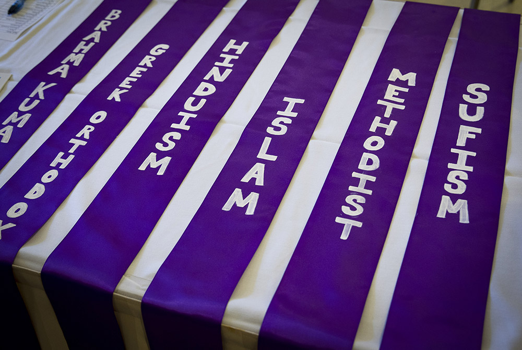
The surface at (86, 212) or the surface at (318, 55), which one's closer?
surface at (86, 212)

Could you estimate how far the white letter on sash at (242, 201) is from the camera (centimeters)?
106

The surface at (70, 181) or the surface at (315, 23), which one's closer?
surface at (70, 181)

